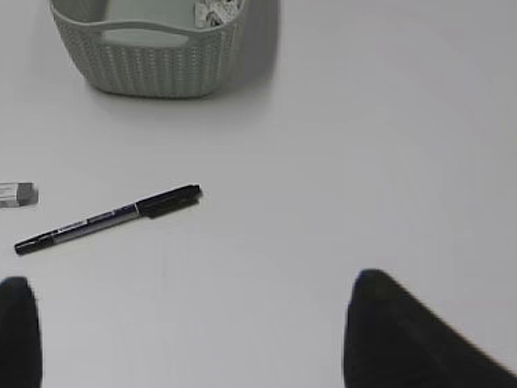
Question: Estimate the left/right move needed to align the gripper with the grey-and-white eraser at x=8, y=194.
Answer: Maybe 12.9 cm left.

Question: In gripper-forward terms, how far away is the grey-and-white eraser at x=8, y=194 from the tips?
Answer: 34.8 cm or so.

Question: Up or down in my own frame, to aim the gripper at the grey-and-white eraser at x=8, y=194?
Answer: Move the gripper down.

